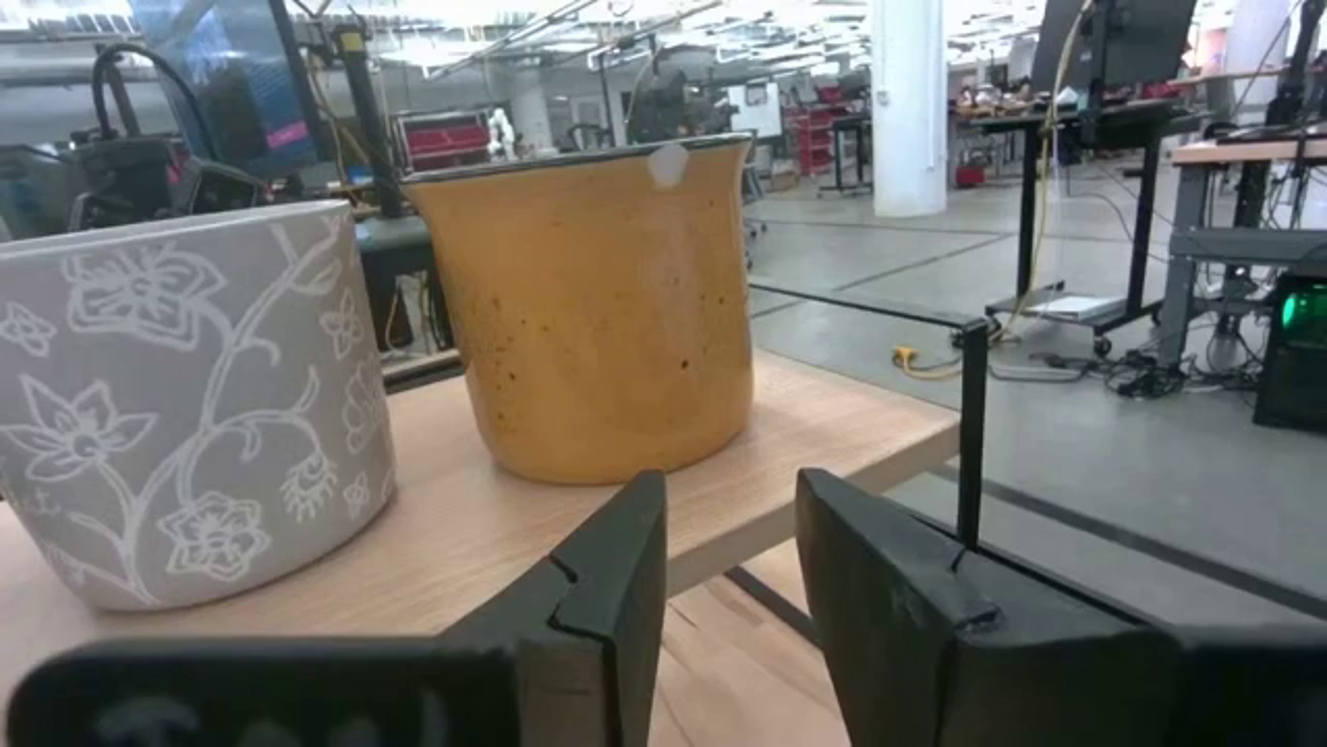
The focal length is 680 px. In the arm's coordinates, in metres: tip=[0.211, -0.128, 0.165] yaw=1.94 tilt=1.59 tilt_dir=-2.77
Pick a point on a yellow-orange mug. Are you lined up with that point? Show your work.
Yellow-orange mug: at (591, 312)
Spot straight below the gripper: (739, 695)
Error right in the image ≈ -0.031 m
Error up in the image ≈ 0.086 m
Image right, in the arm's axes = (cos(yaw), sin(yaw)) = (cos(1.94), sin(1.94)) = (-0.361, 0.933)
Image up, in the arm's axes = (-sin(yaw), cos(yaw)) = (-0.933, -0.361)
Move = error right × image right + error up × image up = -0.031 × (-0.361, 0.933) + 0.086 × (-0.933, -0.361) = (-0.069, -0.060) m
New position = tip + move = (0.211, -0.128) + (-0.069, -0.060) = (0.142, -0.188) m
Length of the move = √((-0.069)² + (-0.060)²) = 0.091 m
Lined up (within 0.02 m)? 0.091 ≥ 0.02, so no
